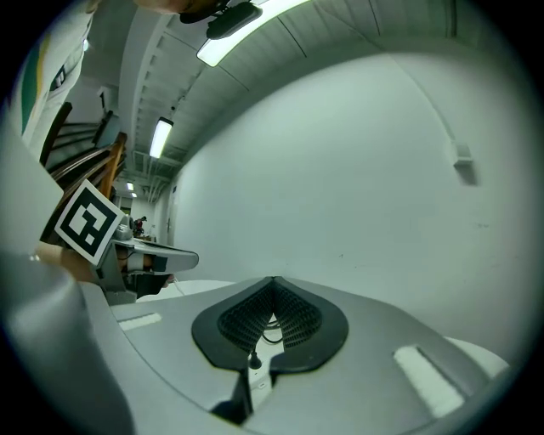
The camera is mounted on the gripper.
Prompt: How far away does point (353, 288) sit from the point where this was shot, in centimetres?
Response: Approx. 38.6cm.

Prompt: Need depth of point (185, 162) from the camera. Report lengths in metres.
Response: Approx. 2.172m.

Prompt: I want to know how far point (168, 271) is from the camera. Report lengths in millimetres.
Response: Approx. 126mm.

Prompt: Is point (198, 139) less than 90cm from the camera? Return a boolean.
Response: False

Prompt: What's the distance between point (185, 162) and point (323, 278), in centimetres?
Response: Approx. 290.7cm.

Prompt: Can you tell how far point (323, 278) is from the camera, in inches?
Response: Approx. 18.2in.

